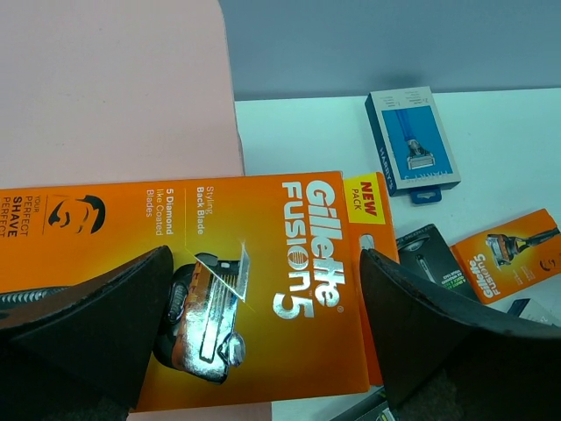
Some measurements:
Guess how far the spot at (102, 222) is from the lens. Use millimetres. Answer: 154 mm
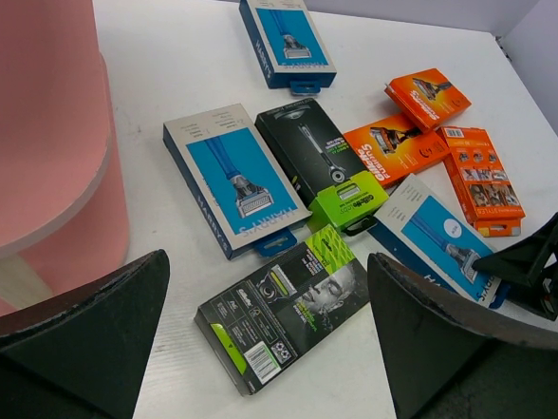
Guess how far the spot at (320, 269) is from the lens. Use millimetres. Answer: 410 mm
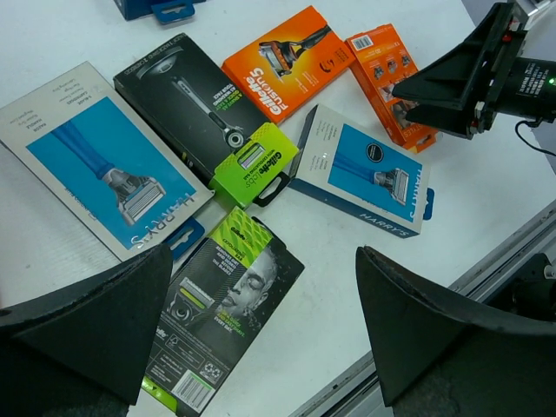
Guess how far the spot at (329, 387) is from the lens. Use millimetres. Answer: 401 mm
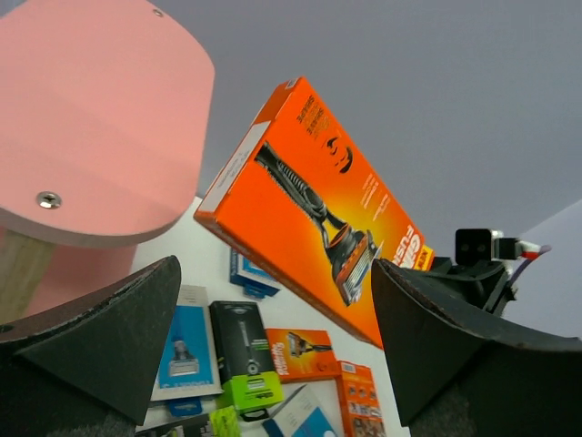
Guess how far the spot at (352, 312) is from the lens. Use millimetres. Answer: 237 mm
